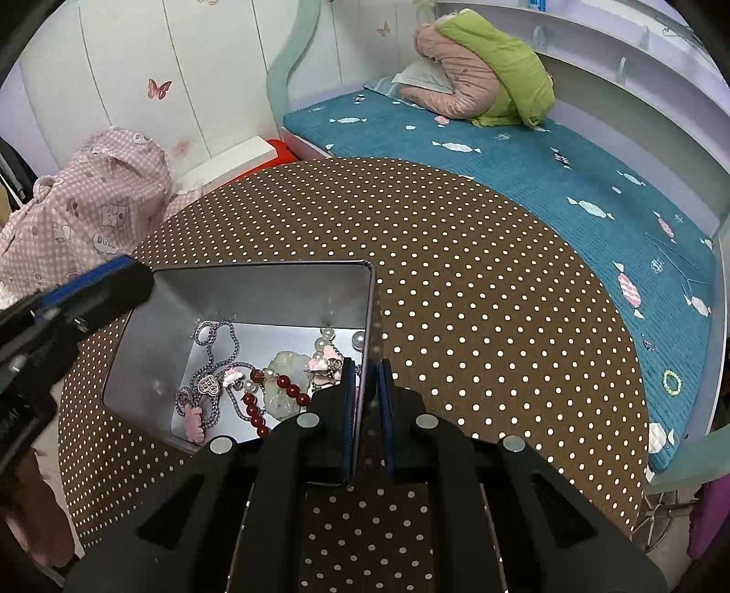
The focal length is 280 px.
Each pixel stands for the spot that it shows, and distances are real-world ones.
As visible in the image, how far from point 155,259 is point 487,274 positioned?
1.119ft

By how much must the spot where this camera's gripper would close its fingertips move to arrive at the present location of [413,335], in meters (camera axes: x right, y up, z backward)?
(0.030, 0.012, -0.047)

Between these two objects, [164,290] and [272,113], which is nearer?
[164,290]

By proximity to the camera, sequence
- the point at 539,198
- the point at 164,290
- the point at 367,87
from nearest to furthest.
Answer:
the point at 164,290, the point at 539,198, the point at 367,87

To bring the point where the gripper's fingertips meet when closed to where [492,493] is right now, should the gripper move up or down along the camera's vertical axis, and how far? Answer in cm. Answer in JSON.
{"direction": "down", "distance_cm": 2.0}

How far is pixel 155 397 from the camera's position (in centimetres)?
13.7

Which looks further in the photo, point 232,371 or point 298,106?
point 298,106

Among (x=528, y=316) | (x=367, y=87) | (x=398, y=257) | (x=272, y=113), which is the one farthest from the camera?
(x=367, y=87)

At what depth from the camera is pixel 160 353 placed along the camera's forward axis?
148 mm

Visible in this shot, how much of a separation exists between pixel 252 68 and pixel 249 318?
4.657 ft

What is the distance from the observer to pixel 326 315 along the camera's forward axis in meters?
0.167

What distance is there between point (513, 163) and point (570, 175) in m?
0.235

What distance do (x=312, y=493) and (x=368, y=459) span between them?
0.038 meters

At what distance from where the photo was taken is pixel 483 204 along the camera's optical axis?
24.1 cm

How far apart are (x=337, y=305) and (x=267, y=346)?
61mm

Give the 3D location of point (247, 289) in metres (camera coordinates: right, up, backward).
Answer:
(-0.068, 0.004, -0.154)

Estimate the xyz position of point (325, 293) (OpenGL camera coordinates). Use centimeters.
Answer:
(-2.1, 0.2, -14.9)

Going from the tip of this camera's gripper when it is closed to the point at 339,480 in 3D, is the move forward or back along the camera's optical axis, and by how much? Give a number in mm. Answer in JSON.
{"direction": "back", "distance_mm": 67}

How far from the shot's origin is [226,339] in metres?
0.184

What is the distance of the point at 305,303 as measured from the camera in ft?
0.521

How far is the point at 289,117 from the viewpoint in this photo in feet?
3.878

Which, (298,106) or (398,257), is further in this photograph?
(298,106)

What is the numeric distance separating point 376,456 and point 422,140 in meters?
1.026

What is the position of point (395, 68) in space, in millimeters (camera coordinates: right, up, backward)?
(184, 1383, -1282)

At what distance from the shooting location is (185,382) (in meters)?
0.167

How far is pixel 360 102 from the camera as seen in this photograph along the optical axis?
1189 mm

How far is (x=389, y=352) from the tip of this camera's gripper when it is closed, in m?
0.044
